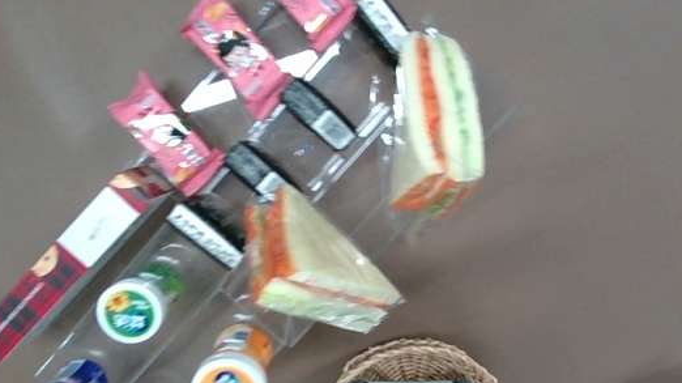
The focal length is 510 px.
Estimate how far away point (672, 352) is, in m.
0.613
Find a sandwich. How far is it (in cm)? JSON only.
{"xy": [311, 273], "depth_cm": 33.8}
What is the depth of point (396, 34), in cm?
41.4
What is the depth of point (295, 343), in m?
0.610
